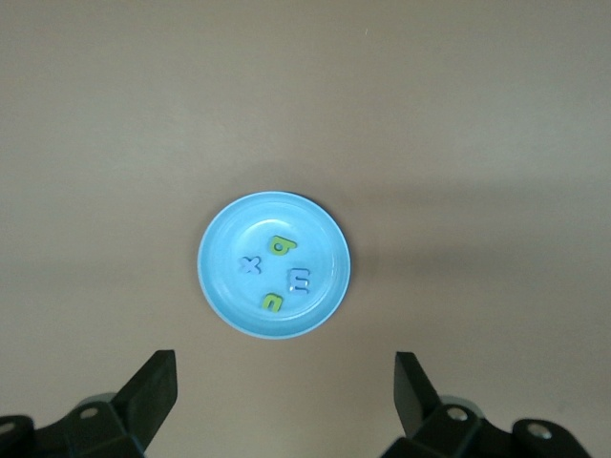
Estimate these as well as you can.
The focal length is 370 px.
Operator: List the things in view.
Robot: A blue plate holding four small letter-shaped pieces, two green and two blue, sits on a plain beige surface, with two black gripper fingers at the bottom edge.
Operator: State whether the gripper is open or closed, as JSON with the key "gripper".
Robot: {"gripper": "open"}
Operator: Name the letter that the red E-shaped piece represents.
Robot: E, but it's blue, not red.
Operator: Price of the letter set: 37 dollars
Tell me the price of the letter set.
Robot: 37 dollars
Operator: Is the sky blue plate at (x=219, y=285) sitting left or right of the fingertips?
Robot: For the sky blue plate at (x=219, y=285), it's left.
